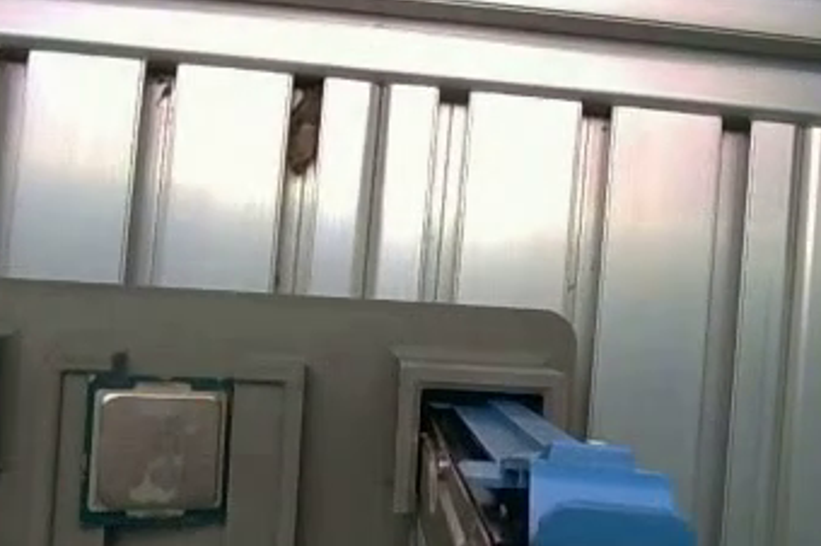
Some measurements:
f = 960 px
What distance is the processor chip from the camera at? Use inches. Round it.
approximately 9 inches

